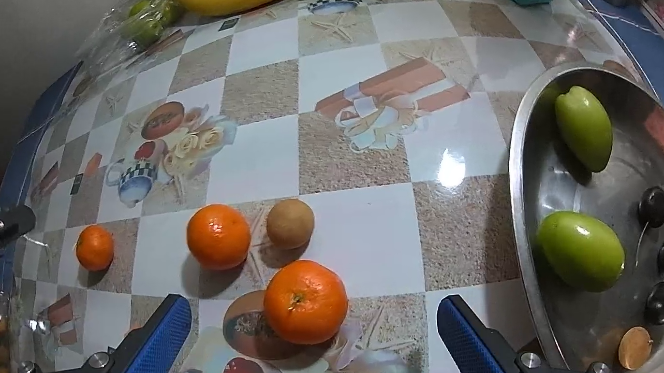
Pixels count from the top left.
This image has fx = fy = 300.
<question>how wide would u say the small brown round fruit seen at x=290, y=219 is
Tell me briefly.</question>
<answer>The width of the small brown round fruit seen at x=290, y=219 is 0.025m.</answer>
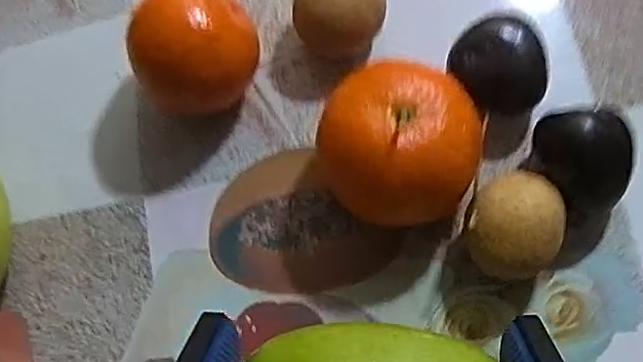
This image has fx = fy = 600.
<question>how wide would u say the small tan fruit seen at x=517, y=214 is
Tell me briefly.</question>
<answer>The width of the small tan fruit seen at x=517, y=214 is 0.024m.</answer>
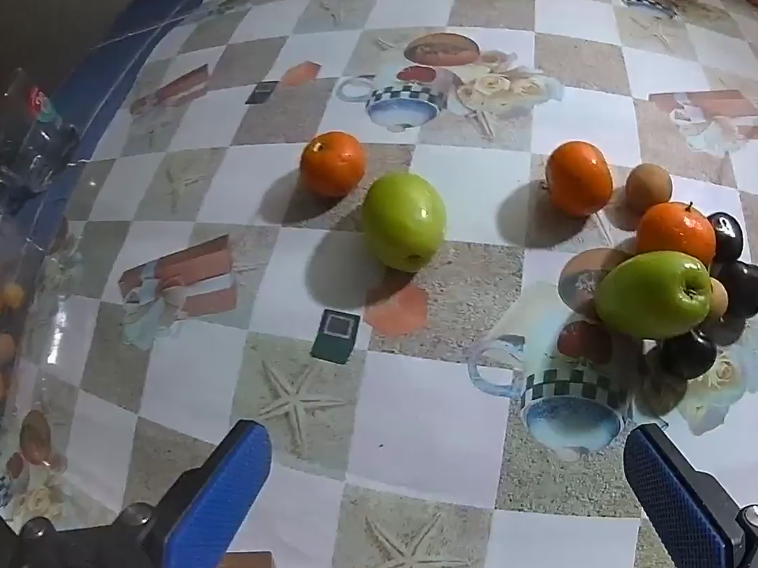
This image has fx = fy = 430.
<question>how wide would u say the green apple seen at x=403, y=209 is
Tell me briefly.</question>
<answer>The width of the green apple seen at x=403, y=209 is 0.038m.</answer>
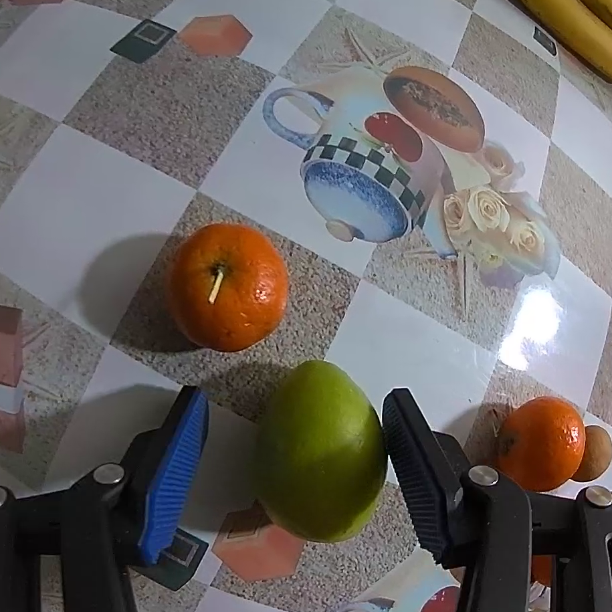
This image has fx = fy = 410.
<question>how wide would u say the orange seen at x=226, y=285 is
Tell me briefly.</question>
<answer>The width of the orange seen at x=226, y=285 is 0.034m.</answer>
